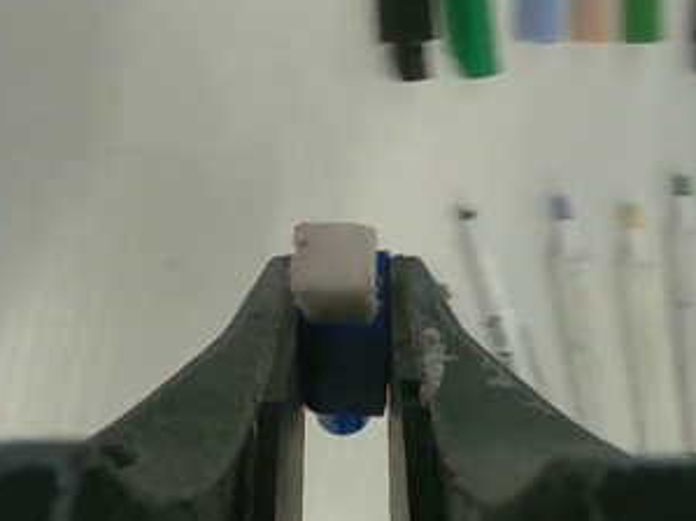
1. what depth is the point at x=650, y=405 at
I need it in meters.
Approximately 0.323 meters
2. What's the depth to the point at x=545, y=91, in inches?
Approximately 10.9 inches
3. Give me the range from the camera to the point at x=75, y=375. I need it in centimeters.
Approximately 20.6 centimeters
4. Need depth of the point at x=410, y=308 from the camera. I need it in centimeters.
Approximately 11.7 centimeters
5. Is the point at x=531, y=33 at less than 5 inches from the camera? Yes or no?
No
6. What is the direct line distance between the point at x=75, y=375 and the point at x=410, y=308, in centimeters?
Approximately 11.4 centimeters
